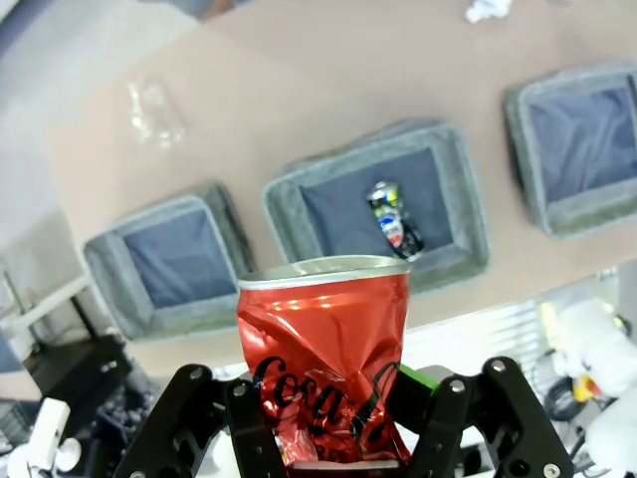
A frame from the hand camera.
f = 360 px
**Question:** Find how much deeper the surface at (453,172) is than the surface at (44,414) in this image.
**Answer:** Estimated 226 mm.

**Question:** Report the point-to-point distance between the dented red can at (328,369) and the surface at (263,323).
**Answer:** Roughly 23 mm in a straight line.

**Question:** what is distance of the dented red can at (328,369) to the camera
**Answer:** Looks like 100 mm.

